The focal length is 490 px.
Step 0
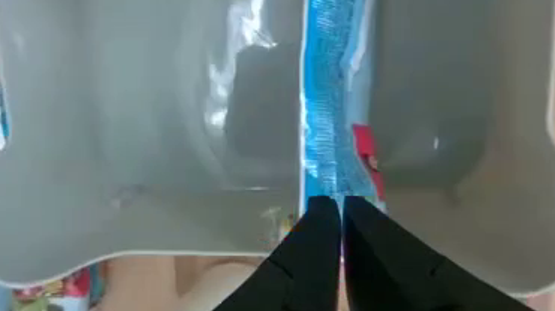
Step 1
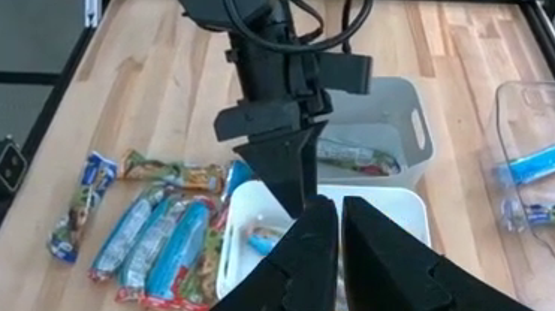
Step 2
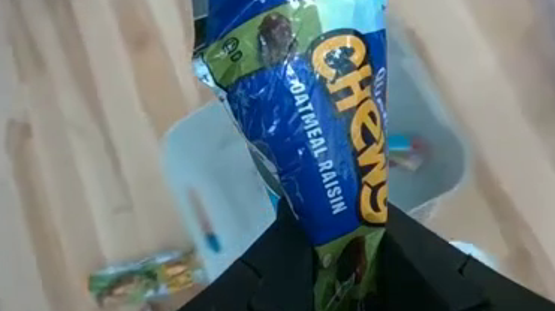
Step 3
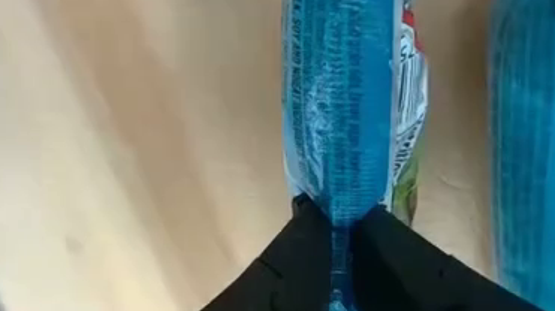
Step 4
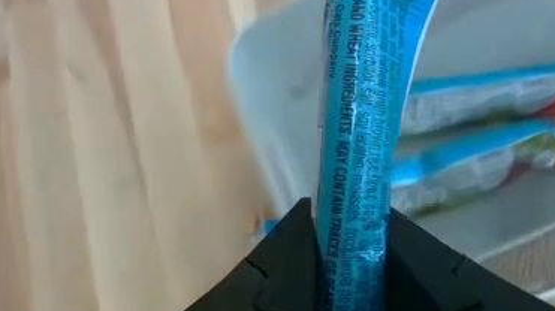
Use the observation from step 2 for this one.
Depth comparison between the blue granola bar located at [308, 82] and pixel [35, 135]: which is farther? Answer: Pixel [35, 135].
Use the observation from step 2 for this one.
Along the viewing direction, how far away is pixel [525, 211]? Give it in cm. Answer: Its depth is about 36.0 centimetres.
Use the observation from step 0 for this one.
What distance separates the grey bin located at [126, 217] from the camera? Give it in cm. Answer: Approximately 19.8 centimetres.
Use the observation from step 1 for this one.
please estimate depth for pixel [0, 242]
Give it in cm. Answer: I'd say 55.2 centimetres.
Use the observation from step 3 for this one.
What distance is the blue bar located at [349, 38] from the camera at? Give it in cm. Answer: Around 8.4 centimetres.
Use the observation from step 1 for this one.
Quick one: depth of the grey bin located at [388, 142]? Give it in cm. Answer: Estimated at 62.3 centimetres.
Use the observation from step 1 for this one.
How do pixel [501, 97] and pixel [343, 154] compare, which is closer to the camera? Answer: I'd say pixel [343, 154].
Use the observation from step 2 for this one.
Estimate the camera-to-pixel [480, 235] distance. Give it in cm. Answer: Looks like 36.8 centimetres.
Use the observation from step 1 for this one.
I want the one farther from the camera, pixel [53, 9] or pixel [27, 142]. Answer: Pixel [53, 9] is further away.
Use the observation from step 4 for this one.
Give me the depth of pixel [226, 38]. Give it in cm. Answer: It's 33.5 centimetres away.
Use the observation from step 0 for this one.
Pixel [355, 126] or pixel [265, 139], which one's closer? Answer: Pixel [355, 126] is closest.
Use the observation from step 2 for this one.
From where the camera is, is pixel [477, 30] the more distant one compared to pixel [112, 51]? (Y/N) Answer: N
